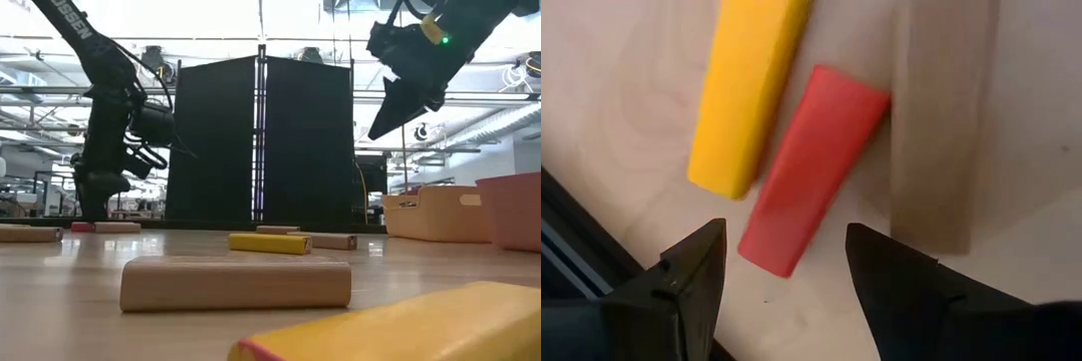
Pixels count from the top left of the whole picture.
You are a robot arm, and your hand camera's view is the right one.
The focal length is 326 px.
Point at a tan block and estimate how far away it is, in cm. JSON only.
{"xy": [942, 119], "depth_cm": 9.4}
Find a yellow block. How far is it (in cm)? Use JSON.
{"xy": [740, 90], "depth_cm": 10.9}
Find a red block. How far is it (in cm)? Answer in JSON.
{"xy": [811, 171], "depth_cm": 10.8}
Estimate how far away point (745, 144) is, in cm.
11.5
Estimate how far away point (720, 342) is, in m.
0.171
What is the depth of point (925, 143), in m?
0.097
